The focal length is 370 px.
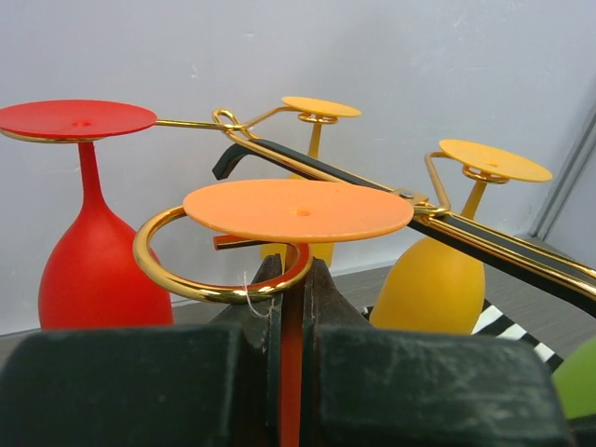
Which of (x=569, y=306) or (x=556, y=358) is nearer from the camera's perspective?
(x=556, y=358)

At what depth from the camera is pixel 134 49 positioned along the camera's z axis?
35.2 centimetres

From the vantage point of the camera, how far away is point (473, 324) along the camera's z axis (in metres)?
0.293

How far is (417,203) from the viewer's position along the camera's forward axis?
17.8cm

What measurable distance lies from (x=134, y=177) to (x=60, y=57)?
0.434 feet

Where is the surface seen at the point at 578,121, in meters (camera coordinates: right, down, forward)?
(0.555, -0.205, 0.713)

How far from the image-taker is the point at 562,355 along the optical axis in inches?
19.44

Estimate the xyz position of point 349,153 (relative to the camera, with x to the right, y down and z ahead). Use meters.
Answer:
(0.073, -0.102, 0.520)

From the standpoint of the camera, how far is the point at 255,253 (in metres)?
0.537

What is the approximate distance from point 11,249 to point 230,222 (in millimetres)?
412

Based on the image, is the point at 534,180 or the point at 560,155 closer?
the point at 534,180

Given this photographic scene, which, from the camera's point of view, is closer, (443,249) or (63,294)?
(63,294)

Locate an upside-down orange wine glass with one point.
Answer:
(298,209)

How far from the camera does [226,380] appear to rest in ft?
0.108

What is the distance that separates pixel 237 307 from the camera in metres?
0.093

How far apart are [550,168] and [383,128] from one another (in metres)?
0.465

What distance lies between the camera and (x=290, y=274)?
0.354 ft

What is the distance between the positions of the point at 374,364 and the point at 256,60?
42.7cm
